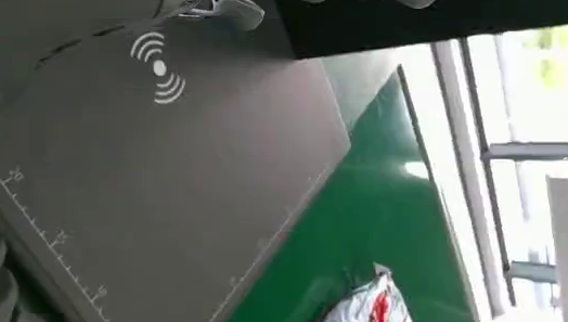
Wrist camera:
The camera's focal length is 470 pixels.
Question: how far away is the point at x=59, y=194 from the camera in this shot
A rough figure will do.
Answer: 30 centimetres

Question: The point at x=28, y=273 — depth? A rough figure will do.
Answer: 30 centimetres

Question: Distance of the point at x=28, y=273 relative to the point at x=4, y=140? A rough figure will do.
Answer: 8 centimetres

Question: The point at x=80, y=210 closer than 60 centimetres to the lens? Answer yes or no.
Answer: Yes

Question: Give me the depth of the point at x=78, y=243. A rough figure will do.
Answer: 31 centimetres

Question: What's the distance to the point at x=4, y=140 from the camera position? A rough figure will do.
Answer: 28 centimetres

Question: Estimate how far from the lens the point at x=39, y=129 is. A rough figure will do.
Answer: 29 centimetres

